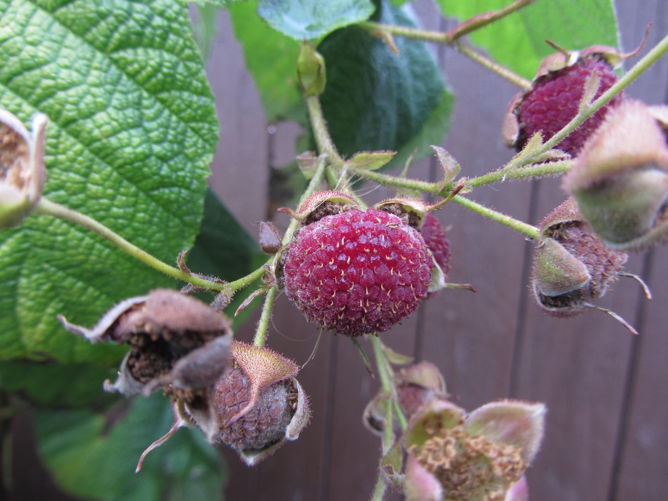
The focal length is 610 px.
How wide is the red raspberry near column 358, row 271 from the gripper's point of view? Answer in m. Use a full sentence.
To fit around the red raspberry near column 358, row 271, the fingers should spread 0.019 meters.
dist the dried flower bud near column 165, row 344 to the red raspberry near column 358, row 271? Answer in m. Use a full sentence.
The distance of the dried flower bud near column 165, row 344 from the red raspberry near column 358, row 271 is about 0.026 meters.
what is distance of the dried flower bud near column 165, row 344 to the camera
Answer in m. Use a full sentence.
The scene depth at the dried flower bud near column 165, row 344 is 0.067 meters.
